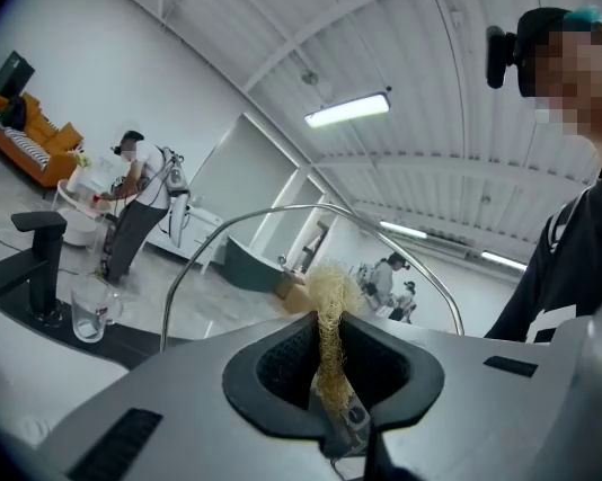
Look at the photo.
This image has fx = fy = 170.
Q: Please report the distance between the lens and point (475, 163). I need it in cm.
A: I'd estimate 125.1 centimetres.
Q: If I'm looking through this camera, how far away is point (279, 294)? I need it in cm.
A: 329.0 centimetres from the camera.
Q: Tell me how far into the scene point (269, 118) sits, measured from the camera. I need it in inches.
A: Roughly 100.2 inches from the viewpoint.
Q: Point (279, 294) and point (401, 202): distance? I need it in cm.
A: My estimate is 314.6 centimetres.
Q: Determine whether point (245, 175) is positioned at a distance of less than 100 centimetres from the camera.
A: No.
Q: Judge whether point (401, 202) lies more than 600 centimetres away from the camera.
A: No.
